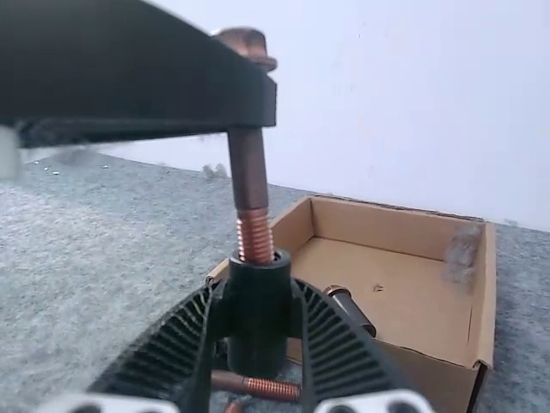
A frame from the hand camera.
What depth would a depth sensor at the camera report for the black sleeve at (x=255, y=332)?
A: 301mm B: 492mm C: 113mm D: 184mm
C
How distant is the spot at (x=477, y=59) from the black sleeve at (x=255, y=332)?
A: 86mm B: 173mm C: 346mm
C
Along the viewing direction, how far away is the spot at (x=162, y=48)?
A: 61mm B: 32mm
A
How far is the spot at (x=162, y=48) away from the spot at (x=122, y=202)?
A: 42mm B: 90mm C: 195mm D: 421mm
D
Is the spot at (x=122, y=202) more than 200mm from where the picture was taken?
A: No B: Yes
B
